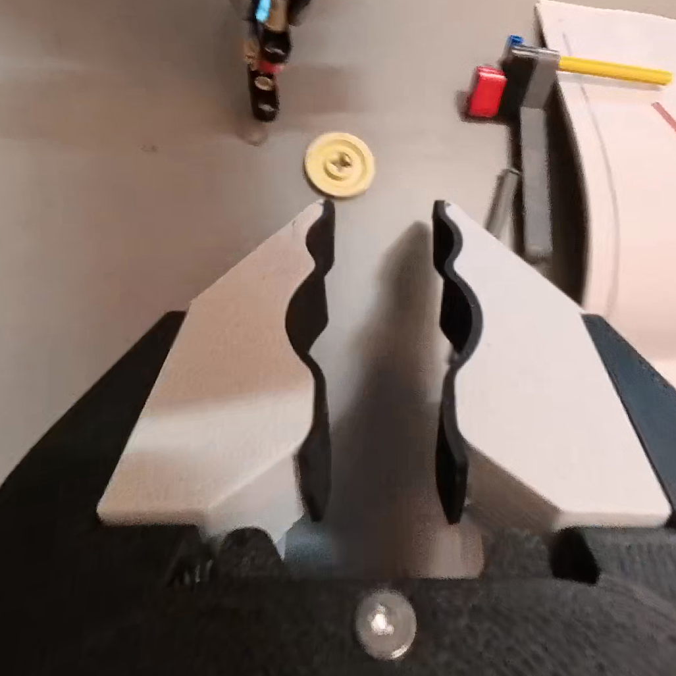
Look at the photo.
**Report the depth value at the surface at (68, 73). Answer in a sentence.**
The surface at (68, 73) is at a depth of 15.3 cm.

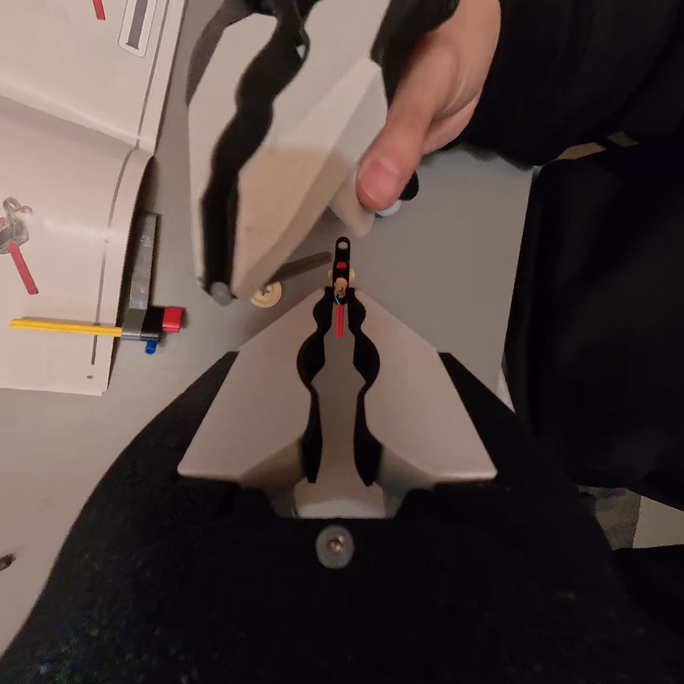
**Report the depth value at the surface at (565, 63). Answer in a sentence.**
The surface at (565, 63) is at a depth of 18.1 cm.

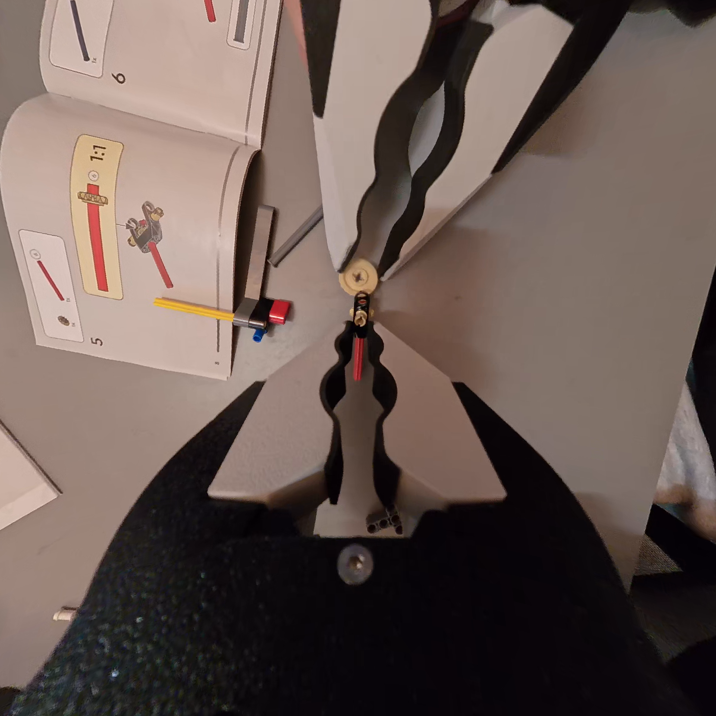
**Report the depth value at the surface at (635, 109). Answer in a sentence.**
The surface at (635, 109) is at a depth of 16.9 cm.

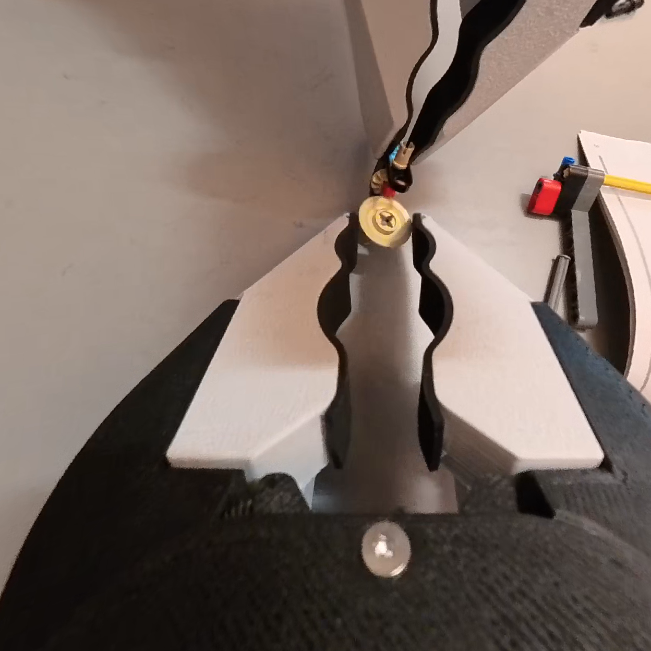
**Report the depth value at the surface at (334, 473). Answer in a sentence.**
The surface at (334, 473) is at a depth of 14.7 cm.

